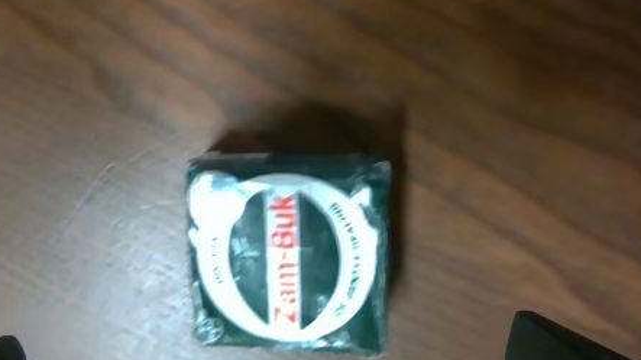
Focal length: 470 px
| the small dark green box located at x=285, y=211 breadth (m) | 0.061 |
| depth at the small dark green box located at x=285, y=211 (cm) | 14.4 |
